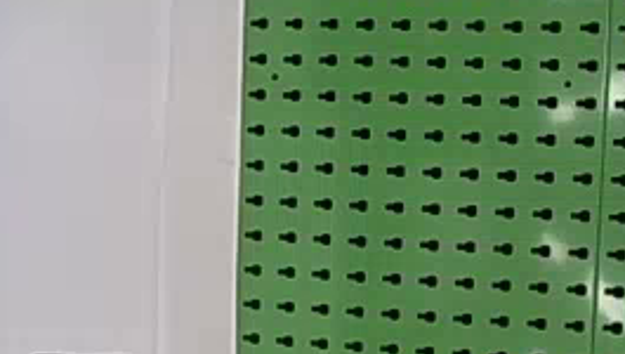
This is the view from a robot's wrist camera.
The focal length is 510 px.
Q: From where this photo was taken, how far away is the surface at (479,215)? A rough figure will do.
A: 0.67 meters
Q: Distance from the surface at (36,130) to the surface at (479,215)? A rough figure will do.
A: 0.51 meters
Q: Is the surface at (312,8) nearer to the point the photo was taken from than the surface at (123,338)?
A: nope
